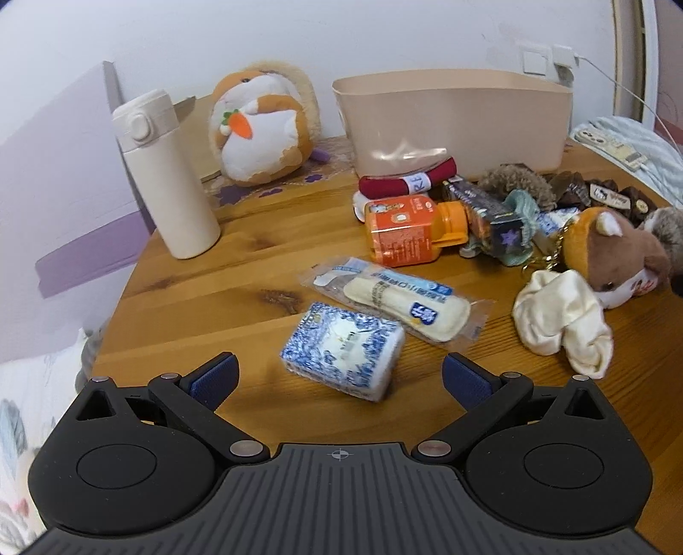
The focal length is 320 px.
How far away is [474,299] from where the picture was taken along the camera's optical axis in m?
0.213

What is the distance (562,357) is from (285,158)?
36.5cm

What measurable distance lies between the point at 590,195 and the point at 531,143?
10.3 centimetres

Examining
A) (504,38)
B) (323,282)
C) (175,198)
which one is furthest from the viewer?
(504,38)

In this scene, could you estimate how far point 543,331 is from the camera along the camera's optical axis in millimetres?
152

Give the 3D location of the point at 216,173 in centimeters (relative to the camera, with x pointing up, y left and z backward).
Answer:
(18.2, 21.3, -49.8)

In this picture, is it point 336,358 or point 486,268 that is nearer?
point 336,358

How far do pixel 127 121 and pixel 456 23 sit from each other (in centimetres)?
57.6

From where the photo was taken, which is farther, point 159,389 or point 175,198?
point 175,198

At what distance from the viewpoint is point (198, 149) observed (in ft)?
1.566

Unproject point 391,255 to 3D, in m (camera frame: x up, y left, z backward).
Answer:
(0.018, -0.039, -0.240)

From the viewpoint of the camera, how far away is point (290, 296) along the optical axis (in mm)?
249

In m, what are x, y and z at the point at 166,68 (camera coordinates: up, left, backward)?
(0.370, 0.304, -0.405)

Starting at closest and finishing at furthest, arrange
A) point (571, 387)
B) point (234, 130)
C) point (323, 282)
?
point (571, 387) → point (323, 282) → point (234, 130)

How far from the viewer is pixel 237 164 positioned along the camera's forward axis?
37.7 centimetres

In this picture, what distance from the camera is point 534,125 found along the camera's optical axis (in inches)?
11.04

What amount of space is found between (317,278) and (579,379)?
7.06 inches

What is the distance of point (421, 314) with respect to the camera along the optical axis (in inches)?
7.43

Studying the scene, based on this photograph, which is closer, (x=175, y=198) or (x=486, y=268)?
(x=486, y=268)

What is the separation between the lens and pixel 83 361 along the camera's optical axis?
48.0 centimetres

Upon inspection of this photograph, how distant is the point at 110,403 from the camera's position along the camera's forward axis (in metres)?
0.069

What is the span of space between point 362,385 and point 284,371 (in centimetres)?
5.8

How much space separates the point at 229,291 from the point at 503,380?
0.755 feet
